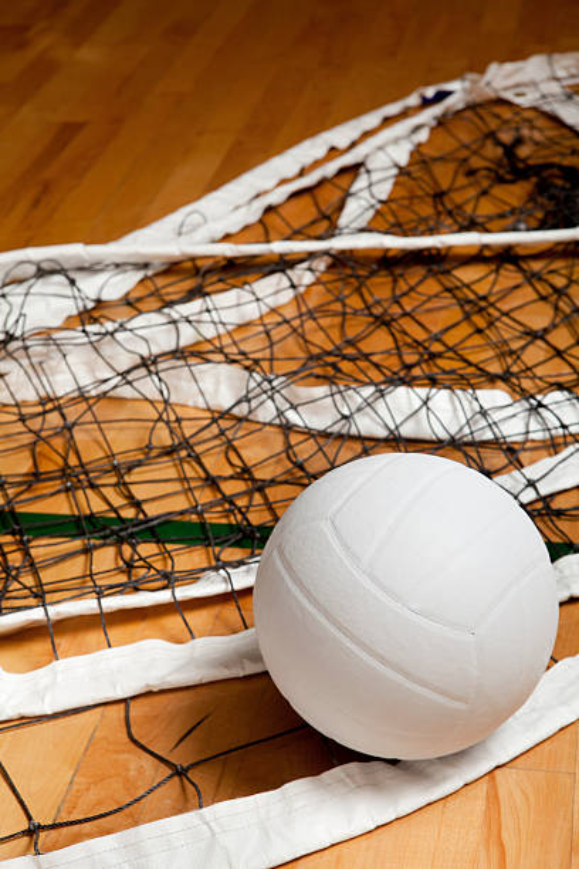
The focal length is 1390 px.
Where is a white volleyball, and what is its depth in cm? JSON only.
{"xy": [405, 607], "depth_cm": 93.6}
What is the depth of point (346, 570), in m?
0.950
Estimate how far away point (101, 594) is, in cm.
117.2
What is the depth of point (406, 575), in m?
0.940
